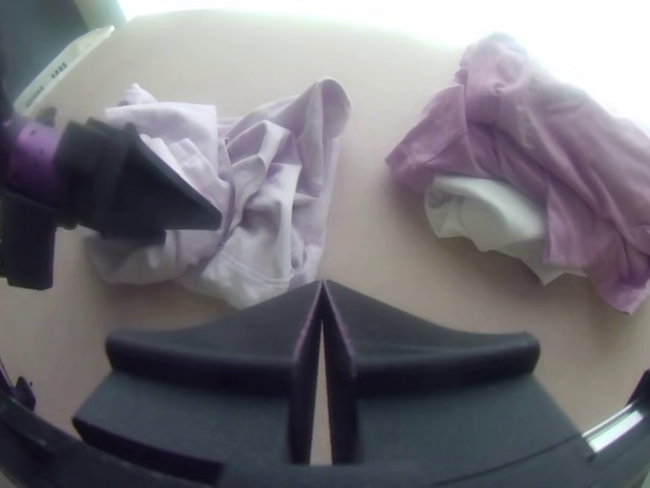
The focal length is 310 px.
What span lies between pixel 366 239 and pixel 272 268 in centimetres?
8.6

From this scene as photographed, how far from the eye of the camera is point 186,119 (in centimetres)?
24.7

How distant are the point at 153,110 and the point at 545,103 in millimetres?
336

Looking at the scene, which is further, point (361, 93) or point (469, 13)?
point (469, 13)

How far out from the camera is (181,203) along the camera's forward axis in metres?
0.183

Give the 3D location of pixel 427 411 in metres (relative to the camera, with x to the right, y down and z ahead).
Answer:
(0.014, 0.023, 0.037)

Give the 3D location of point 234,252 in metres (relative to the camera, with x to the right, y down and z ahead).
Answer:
(-0.065, 0.007, 0.217)

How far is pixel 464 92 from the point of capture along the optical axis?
0.199 metres

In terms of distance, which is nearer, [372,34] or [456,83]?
[456,83]

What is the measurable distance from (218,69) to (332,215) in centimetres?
30.0

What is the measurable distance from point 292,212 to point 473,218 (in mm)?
137

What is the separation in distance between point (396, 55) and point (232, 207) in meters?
0.303

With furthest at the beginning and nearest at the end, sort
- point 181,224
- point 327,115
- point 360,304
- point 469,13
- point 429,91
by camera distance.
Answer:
point 469,13, point 429,91, point 327,115, point 181,224, point 360,304

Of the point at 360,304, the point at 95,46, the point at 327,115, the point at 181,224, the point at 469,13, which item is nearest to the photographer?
the point at 360,304

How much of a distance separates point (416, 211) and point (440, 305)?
0.084m

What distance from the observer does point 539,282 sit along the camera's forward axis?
0.220 m

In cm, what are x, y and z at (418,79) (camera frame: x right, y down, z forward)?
(11.6, -19.9, 32.8)

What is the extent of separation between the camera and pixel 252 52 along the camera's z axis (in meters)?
0.387

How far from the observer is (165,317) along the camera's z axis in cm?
24.3

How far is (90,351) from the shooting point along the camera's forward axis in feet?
0.762

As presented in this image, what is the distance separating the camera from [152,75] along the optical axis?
406mm

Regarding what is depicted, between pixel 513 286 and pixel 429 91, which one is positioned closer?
pixel 513 286

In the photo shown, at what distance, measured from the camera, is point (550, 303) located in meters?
0.211
